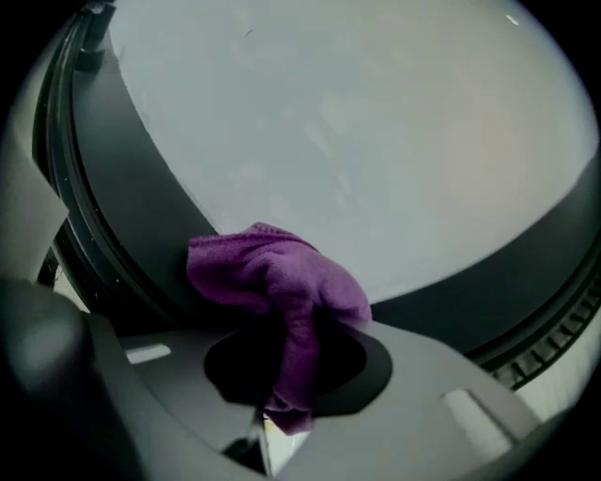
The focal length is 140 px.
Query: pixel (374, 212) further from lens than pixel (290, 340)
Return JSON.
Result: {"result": true}
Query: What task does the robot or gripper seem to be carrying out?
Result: Wiping a surface
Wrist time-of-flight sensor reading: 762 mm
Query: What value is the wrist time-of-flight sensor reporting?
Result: 762 mm
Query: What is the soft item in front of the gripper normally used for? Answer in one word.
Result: Cleaning
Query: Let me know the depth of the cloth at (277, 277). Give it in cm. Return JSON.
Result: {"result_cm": 7.6}
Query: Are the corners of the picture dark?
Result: Yes, the corners of the picture are dark.
